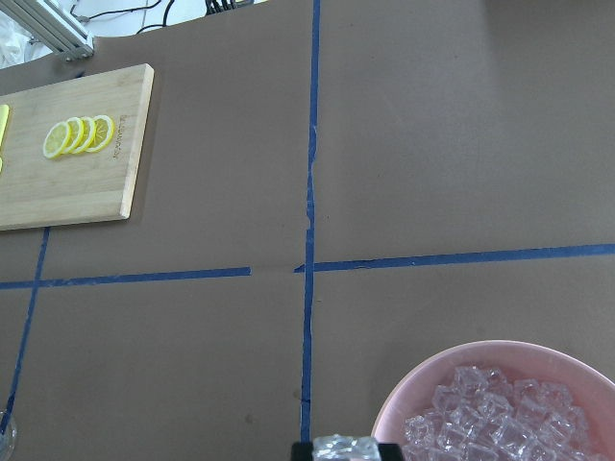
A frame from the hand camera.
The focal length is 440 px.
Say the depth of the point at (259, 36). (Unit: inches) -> 24.8
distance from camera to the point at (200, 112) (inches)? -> 24.4
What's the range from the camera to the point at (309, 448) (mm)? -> 150
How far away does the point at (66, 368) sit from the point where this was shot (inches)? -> 21.8
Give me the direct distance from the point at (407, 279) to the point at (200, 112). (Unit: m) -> 0.369
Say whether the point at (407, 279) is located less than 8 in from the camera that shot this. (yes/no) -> no
